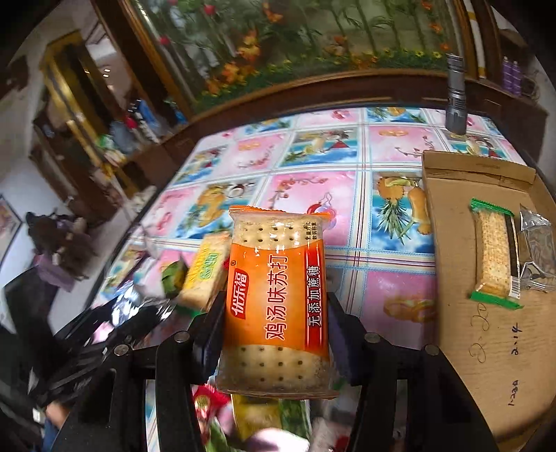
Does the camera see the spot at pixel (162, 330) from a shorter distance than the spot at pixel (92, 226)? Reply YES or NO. YES
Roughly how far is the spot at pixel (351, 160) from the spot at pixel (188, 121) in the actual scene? 136.1 cm
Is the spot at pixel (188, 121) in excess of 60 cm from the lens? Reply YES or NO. YES
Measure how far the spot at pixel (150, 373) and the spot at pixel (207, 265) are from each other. 16.5 cm
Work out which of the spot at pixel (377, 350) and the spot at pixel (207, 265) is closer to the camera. the spot at pixel (377, 350)
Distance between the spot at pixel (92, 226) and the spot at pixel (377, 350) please 452.6 cm
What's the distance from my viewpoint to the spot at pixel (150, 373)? 6.1 cm
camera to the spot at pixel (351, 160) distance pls 28.4 cm
